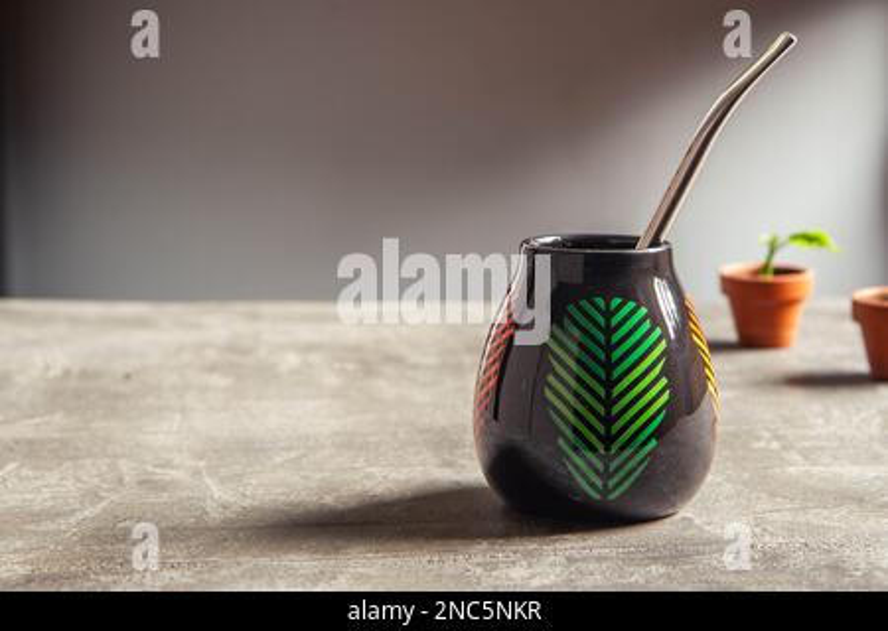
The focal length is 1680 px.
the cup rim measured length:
2.2 in
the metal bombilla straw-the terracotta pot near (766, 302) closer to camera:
The metal bombilla straw
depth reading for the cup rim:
24.3 in
